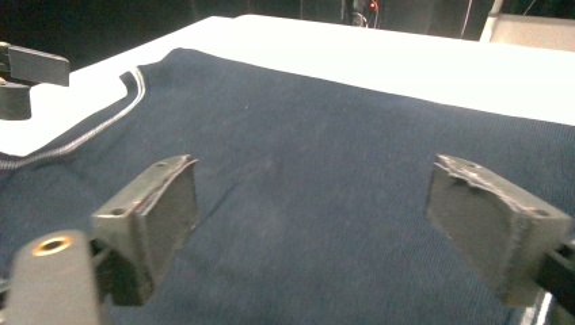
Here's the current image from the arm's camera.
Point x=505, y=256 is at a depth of 2.7 in.
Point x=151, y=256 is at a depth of 2.7 in.
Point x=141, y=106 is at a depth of 13.2 in.
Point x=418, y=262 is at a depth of 6.6 in.
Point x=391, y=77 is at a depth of 13.7 in.
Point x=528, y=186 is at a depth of 7.6 in.
